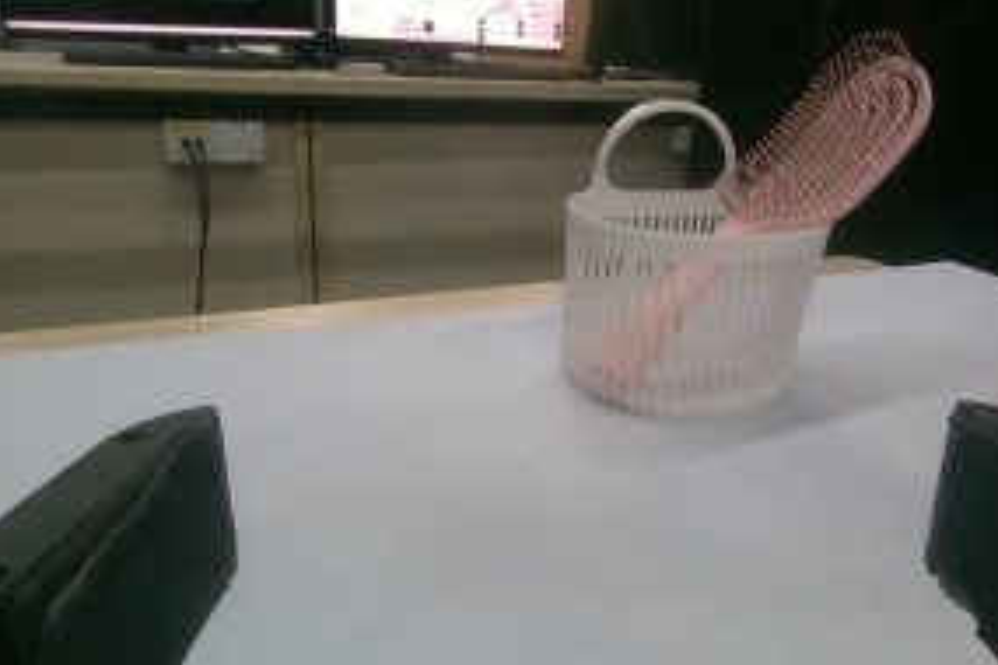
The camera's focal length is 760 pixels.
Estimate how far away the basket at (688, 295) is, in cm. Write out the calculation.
Real size ≈ 11.9 cm
Edges: (570, 232), (807, 296)
Size in the image = √((807 - 570)² + (296 - 232)²) = 245 px
Distance from the camera = focal length × real size / size in the image = 760 × 11.9 / 245 = 36.9 cm
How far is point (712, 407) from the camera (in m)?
0.373
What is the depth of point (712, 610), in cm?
25.2
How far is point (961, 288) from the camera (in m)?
0.602
